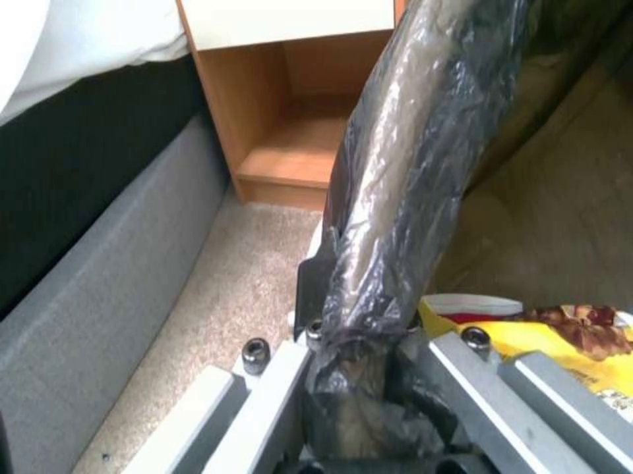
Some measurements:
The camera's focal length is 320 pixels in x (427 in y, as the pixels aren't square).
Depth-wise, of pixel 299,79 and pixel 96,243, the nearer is pixel 96,243.
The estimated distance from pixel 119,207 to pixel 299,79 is 0.581 m.
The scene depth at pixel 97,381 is 0.525 m.
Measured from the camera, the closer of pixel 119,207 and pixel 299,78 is pixel 119,207.
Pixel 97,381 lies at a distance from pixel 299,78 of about 0.738 m.
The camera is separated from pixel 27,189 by 0.414 m.
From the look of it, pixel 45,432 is 0.459 m from the camera.
